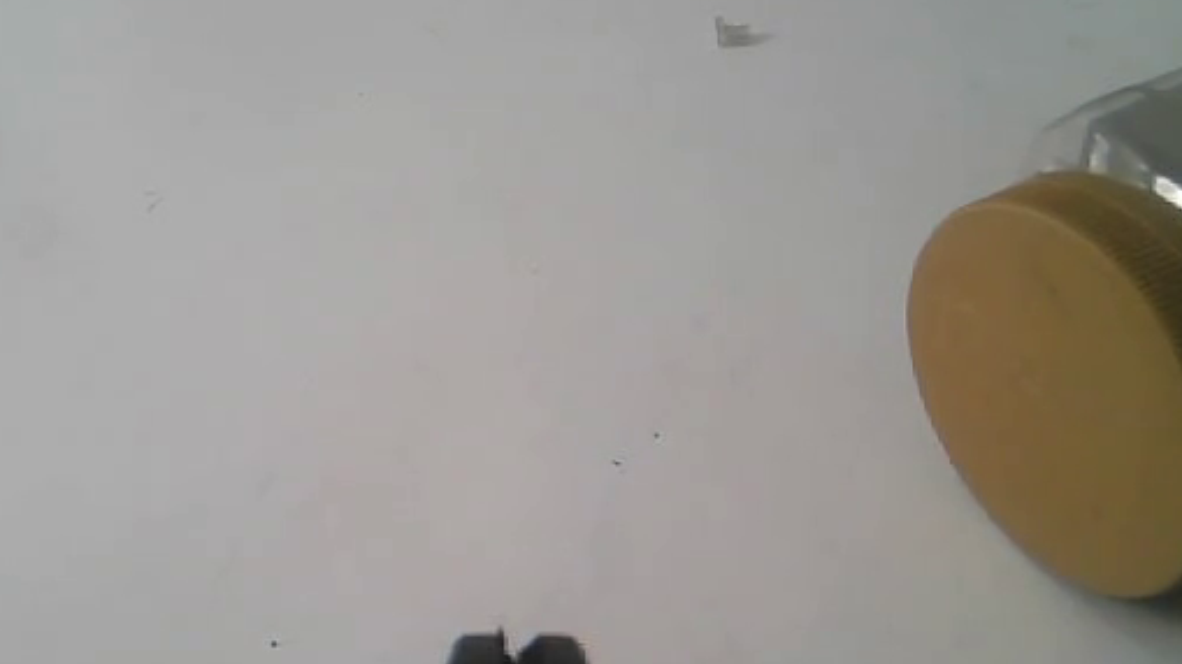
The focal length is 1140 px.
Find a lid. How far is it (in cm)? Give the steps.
Position in the image: (1074, 312)
Endpoints: (1077, 175), (1077, 581)
Span in the image = 581 - 175 = 406 px
Real span ≈ 8.6 cm
Distance from the camera = focal length × real span / span in the image = 1140 × 8.6 / 406 = 24.1 cm
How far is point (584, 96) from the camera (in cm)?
48.5
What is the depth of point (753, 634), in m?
0.270
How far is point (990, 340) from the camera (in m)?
0.250
